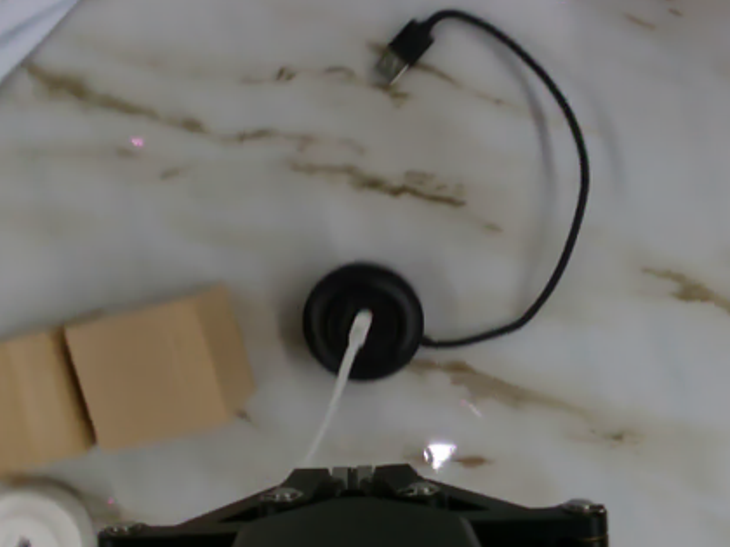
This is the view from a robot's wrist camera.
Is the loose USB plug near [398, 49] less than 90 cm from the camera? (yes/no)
yes
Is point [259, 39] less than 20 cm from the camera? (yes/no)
no
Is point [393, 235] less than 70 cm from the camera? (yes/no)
yes
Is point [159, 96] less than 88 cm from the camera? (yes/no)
yes
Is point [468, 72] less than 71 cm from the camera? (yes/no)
yes
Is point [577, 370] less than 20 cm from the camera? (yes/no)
no
